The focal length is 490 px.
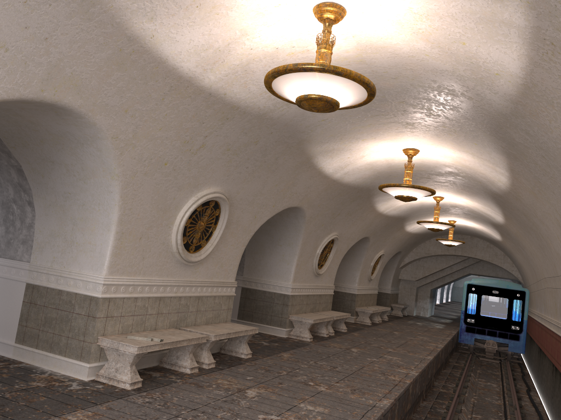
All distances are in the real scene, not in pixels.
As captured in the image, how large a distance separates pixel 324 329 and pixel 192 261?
5.92m

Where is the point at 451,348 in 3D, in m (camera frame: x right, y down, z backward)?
(5.77, 4.66, -16.38)

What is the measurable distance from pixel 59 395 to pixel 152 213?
7.78 feet

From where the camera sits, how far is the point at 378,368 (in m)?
8.89

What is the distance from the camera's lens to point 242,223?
8.49 metres

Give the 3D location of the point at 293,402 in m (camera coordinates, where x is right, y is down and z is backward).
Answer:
(0.16, 2.37, -5.96)

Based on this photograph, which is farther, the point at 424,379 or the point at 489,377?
the point at 489,377

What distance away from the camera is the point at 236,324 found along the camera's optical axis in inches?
335

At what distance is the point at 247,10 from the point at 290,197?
203 inches

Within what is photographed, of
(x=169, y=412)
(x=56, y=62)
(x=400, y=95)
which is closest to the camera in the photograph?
(x=56, y=62)

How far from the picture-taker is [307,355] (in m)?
9.29

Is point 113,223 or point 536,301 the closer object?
point 113,223

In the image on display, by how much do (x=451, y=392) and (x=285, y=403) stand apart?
8186 millimetres

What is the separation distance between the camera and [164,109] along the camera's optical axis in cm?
538

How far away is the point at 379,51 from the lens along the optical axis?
5.10 metres

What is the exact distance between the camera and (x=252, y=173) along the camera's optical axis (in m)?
7.71

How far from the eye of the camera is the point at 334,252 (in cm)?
1325

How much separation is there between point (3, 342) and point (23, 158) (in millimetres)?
2417

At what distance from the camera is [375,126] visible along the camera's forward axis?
7615mm

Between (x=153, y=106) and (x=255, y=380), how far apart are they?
396 cm

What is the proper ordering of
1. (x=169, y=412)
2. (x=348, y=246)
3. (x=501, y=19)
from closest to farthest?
(x=501, y=19) → (x=169, y=412) → (x=348, y=246)

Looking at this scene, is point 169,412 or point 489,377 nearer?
point 169,412

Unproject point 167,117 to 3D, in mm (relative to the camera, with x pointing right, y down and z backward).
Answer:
(-1287, -1050, -5526)
